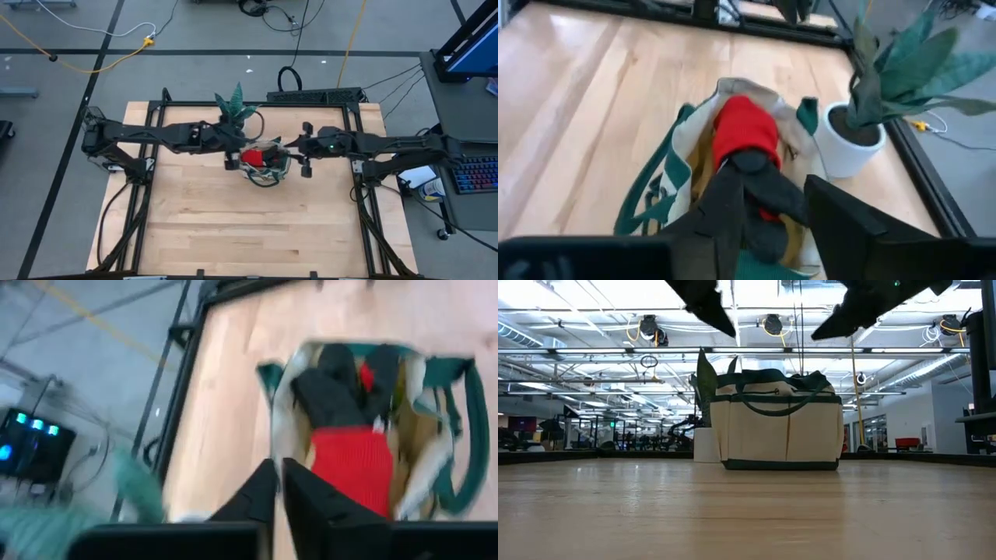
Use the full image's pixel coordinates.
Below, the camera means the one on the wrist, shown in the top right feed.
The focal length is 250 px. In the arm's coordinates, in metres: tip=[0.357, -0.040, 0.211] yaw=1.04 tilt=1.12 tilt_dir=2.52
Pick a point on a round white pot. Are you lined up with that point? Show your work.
Round white pot: pixel (849, 144)
Going straight down, the gripper lands at: (742, 250)
Gap right in the picture ≈ 0.152 m
Gap up in the picture ≈ 0.167 m
Picture right, in the arm's axes = (cos(yaw), sin(yaw)) = (cos(1.04), sin(1.04)) = (0.506, 0.862)
Picture up, in the arm's axes = (-sin(yaw), cos(yaw)) = (-0.862, 0.506)
Move = gap right × picture right + gap up × picture up = 0.152 × (0.506, 0.862) + 0.167 × (-0.862, 0.506) = (-0.067, 0.216) m
Target = tip + move = (0.357, -0.040) + (-0.067, 0.216) = (0.290, 0.176) m
Distance to move = √((-0.067)² + 0.216²) = 0.226 m
Lined up (within 0.02 m)? 0.226 ≥ 0.02, so no
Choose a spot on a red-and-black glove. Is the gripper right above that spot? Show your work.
Red-and-black glove: pixel (746, 128)
Going straight down, the gripper lands at: (742, 250)
Gap right in the picture ≈ 0.000 m
Gap up in the picture ≈ 0.100 m
Picture right, in the arm's axes = (cos(yaw), sin(yaw)) = (cos(1.04), sin(1.04)) = (0.506, 0.862)
Picture up, in the arm's axes = (-sin(yaw), cos(yaw)) = (-0.862, 0.506)
Move = gap right × picture right + gap up × picture up = 0.000 × (0.506, 0.862) + 0.100 × (-0.862, 0.506) = (-0.086, 0.051) m
Target = tip + move = (0.357, -0.040) + (-0.086, 0.051) = (0.271, 0.011) m
Distance to move = √((-0.086)² + 0.051²) = 0.100 m
Lined up (within 0.02 m)? 0.100 ≥ 0.02, so no
